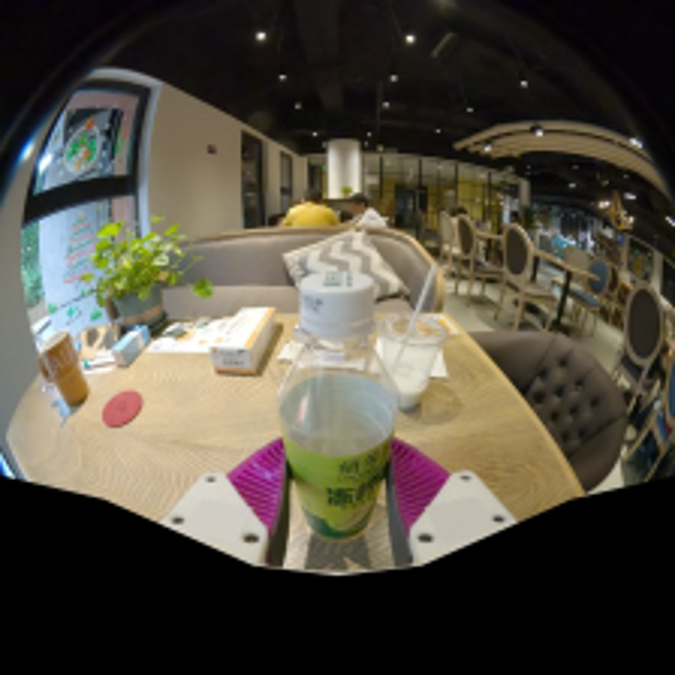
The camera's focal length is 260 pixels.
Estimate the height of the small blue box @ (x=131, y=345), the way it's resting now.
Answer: 0.040 m
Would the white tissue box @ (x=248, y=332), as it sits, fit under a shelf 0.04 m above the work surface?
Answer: no
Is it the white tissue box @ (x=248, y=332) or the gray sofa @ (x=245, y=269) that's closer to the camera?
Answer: the white tissue box
